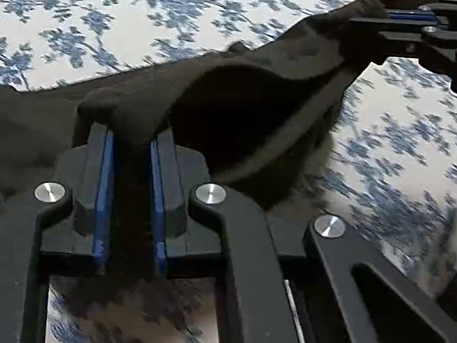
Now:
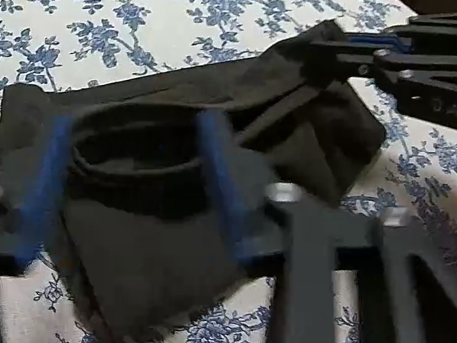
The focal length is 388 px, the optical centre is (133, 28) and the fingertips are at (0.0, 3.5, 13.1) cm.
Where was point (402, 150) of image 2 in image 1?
[352, 133]
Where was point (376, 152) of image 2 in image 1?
[321, 135]
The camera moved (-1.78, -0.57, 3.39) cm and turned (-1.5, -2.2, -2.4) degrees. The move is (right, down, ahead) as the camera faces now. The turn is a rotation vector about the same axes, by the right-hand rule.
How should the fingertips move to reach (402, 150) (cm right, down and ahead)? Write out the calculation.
Match in image 1: (352, 133)
Lens distortion: too large to triangulate
Depth ≈ 21.6 cm
Right of the camera ≈ 19.1 cm
Down from the camera ≈ 8.6 cm
From the fingertips = (right, down, depth) - fingertips = (19.1, 8.6, 21.6) - (0.0, 3.5, 13.1) = (19.1, 5.1, 8.5) cm
Would closing now pinch that exact spot? no
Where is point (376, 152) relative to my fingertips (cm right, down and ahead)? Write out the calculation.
Match in image 1: (321, 135)
Lens distortion: too large to triangulate
Depth ≈ 20.3 cm
Right of the camera ≈ 15.5 cm
Down from the camera ≈ 8.0 cm
From the fingertips = (right, down, depth) - fingertips = (15.5, 8.0, 20.3) - (0.0, 3.5, 13.1) = (15.5, 4.5, 7.2) cm
Would closing now pinch that exact spot? no
